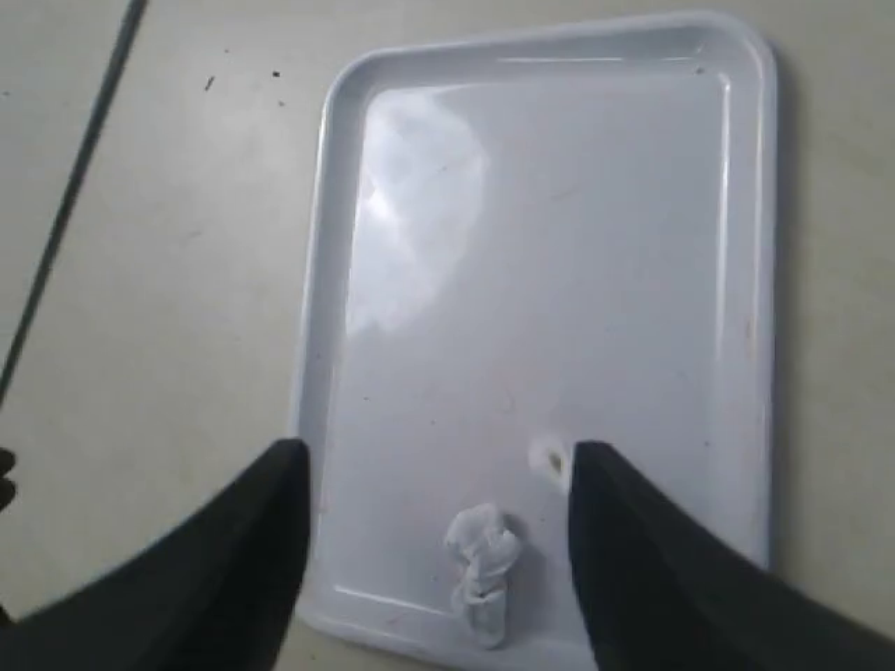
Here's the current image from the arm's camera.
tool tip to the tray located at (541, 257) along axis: 18 centimeters
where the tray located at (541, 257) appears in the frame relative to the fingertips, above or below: above
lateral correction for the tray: right
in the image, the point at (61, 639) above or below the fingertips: below
